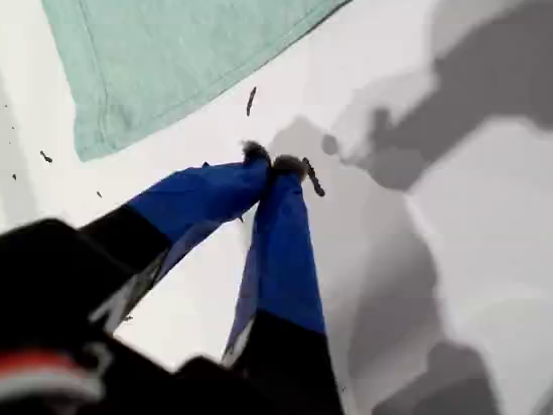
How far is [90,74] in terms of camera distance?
226 millimetres

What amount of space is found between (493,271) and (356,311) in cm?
4.7

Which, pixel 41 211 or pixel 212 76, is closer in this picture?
pixel 212 76

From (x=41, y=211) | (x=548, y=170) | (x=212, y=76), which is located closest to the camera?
(x=548, y=170)

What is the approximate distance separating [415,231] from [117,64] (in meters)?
0.145

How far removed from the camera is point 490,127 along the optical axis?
14.1cm

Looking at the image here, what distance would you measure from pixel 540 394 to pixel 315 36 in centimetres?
12.9

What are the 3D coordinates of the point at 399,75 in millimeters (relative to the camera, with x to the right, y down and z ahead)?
(37, -40, 152)

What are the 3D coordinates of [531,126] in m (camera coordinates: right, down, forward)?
(0.069, -0.022, 0.136)

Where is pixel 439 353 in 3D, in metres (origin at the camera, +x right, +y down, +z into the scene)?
(0.052, 0.046, 0.161)

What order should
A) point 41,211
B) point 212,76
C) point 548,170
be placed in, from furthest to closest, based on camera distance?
point 41,211 > point 212,76 > point 548,170

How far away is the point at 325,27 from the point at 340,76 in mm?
16

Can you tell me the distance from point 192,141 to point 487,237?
114mm

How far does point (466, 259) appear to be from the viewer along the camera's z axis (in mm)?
151

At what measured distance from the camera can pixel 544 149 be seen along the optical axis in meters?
0.135

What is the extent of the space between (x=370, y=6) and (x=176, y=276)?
13.4 cm

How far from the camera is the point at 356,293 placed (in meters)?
0.172

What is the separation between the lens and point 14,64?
254mm

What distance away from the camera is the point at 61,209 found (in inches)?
9.98

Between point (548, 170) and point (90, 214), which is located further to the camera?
point (90, 214)

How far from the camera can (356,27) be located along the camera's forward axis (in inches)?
6.14

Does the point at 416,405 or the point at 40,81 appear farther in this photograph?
the point at 40,81

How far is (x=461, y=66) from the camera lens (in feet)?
0.467
